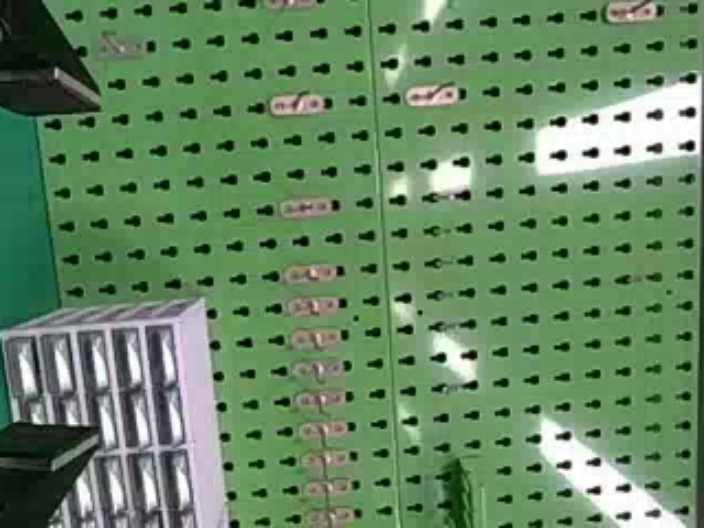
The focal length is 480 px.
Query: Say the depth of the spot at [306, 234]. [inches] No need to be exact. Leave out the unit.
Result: 28
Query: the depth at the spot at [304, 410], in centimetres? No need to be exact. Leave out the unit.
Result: 74
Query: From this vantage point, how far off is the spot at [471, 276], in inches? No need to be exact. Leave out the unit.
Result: 29
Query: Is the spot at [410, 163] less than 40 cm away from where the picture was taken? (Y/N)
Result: N
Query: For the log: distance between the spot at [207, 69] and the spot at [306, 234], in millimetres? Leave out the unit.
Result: 280
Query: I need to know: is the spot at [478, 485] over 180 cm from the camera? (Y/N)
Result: N
